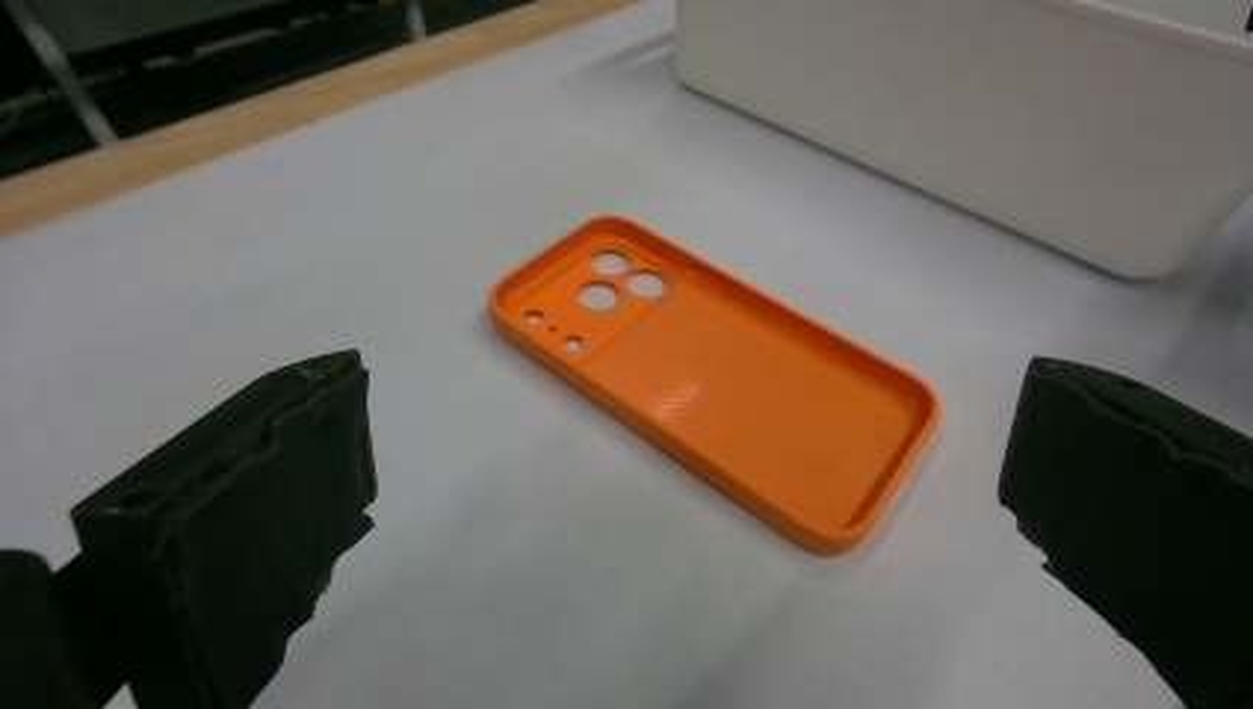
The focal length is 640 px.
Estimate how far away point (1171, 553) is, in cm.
6.5
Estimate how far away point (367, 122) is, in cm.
34.7
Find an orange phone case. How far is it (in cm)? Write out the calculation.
Position in the image: (772, 406)
Endpoints: (543, 252), (895, 486)
Span in the image = √((895 − 543)² + (486 − 252)²) = 423 px
True span ≈ 15.4 cm
Depth = focal length × true span ÷ span in the image = 640 × 15.4 ÷ 423 = 23.3 cm
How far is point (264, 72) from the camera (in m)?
1.684
